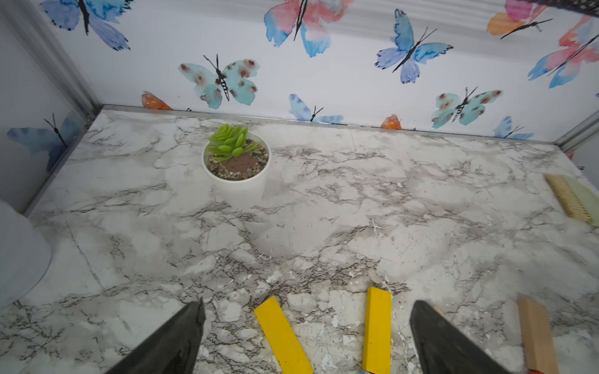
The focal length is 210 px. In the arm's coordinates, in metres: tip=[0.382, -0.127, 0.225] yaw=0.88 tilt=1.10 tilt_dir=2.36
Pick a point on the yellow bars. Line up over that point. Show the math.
Yellow bars: pixel (281, 337)
Going straight down, the gripper lands at: (275, 334)
Gap right in the image ≈ 0.008 m
Gap up in the image ≈ -0.001 m
Image right, in the arm's axes = (cos(yaw), sin(yaw)) = (cos(0.88), sin(0.88)) = (0.637, 0.771)
Image up, in the arm's axes = (-sin(yaw), cos(yaw)) = (-0.771, 0.637)
Move = gap right × image right + gap up × image up = 0.008 × (0.637, 0.771) + (-0.001) × (-0.771, 0.637) = (0.006, 0.006) m
Goal = tip + move = (0.382, -0.127) + (0.006, 0.006) = (0.388, -0.121) m
Length of the move = √(0.006² + 0.006²) = 0.008 m
Lined up before moving (within 0.02 m)? 0.008 < 0.02, so yes
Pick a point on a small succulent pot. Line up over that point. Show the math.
Small succulent pot: pixel (238, 165)
Going straight down, the gripper lands at: (275, 334)
Gap right in the image ≈ -0.066 m
Gap up in the image ≈ 0.176 m
Image right, in the arm's axes = (cos(yaw), sin(yaw)) = (cos(0.88), sin(0.88)) = (0.637, 0.771)
Image up, in the arm's axes = (-sin(yaw), cos(yaw)) = (-0.771, 0.637)
Move = gap right × image right + gap up × image up = -0.066 × (0.637, 0.771) + 0.176 × (-0.771, 0.637) = (-0.178, 0.061) m
Goal = tip + move = (0.382, -0.127) + (-0.178, 0.061) = (0.204, -0.066) m
Length of the move = √((-0.178)² + 0.061²) = 0.188 m
Lined up before moving (within 0.02 m)? 0.188 ≥ 0.02, so no
